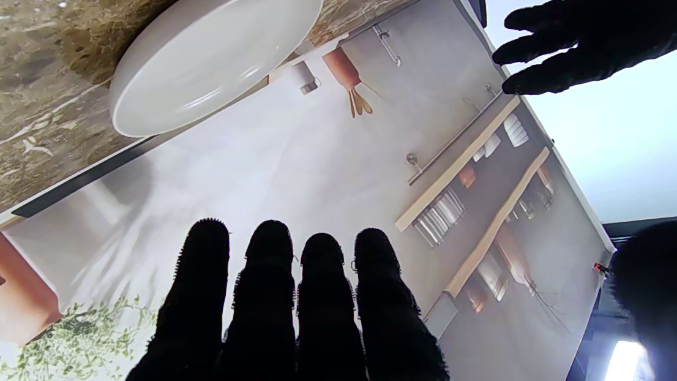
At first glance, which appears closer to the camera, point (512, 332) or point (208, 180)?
point (208, 180)

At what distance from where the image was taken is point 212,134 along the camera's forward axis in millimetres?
653

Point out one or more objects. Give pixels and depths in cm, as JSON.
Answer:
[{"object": "plate", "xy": [215, 46], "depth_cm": 34.0}]

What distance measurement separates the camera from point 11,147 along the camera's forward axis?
30.5 cm

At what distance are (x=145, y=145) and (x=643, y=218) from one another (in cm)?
289.5

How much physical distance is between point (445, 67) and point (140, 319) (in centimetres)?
90.1

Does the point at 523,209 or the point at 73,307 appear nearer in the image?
the point at 73,307

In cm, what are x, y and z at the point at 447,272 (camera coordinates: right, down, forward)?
(25.0, 19.0, 77.3)

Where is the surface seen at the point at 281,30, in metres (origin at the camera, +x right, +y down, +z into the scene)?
(-0.066, -0.186, 0.387)

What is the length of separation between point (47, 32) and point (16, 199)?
328mm

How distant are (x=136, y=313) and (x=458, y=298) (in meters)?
0.65

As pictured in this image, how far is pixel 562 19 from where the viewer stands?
0.28m

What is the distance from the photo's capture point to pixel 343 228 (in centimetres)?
72.2

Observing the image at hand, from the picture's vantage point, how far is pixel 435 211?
797 millimetres

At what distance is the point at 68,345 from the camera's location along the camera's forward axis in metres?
0.48

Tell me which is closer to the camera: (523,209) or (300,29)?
(300,29)

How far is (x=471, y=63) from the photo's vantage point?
948 millimetres

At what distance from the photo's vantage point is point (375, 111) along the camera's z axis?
818 mm
